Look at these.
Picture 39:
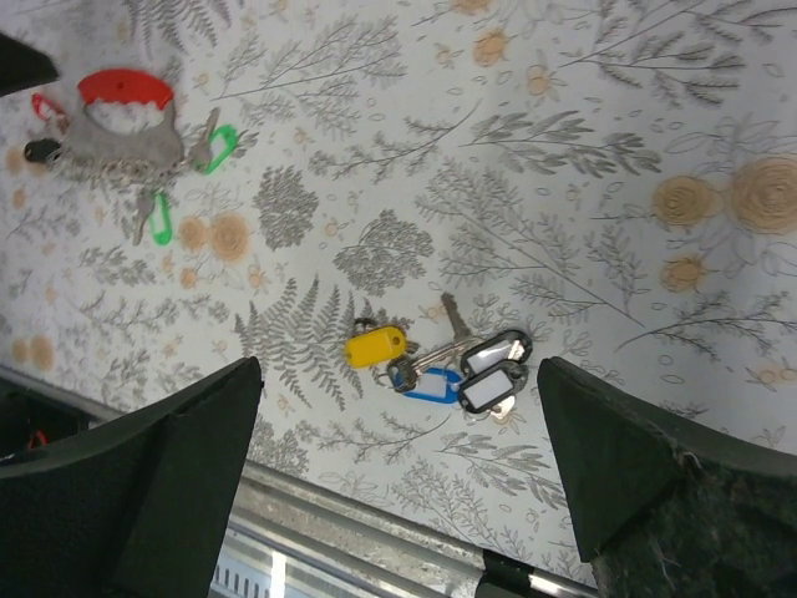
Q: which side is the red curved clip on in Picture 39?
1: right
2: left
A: 2
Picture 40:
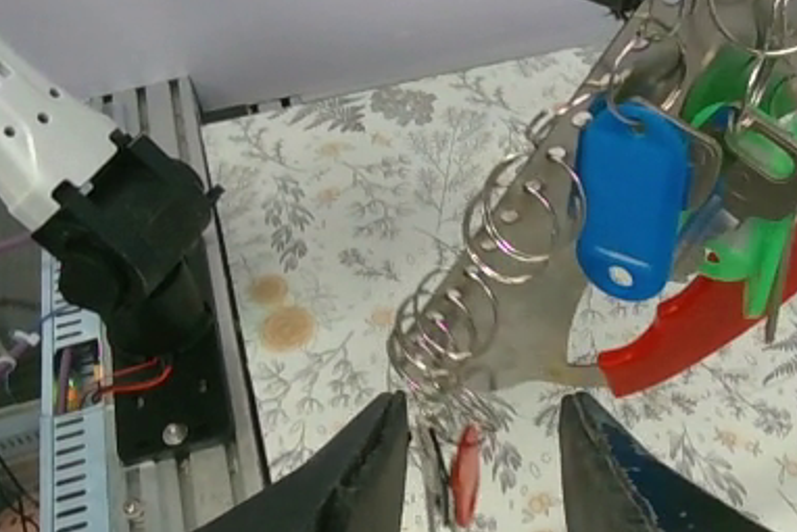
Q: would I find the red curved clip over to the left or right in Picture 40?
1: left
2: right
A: 2
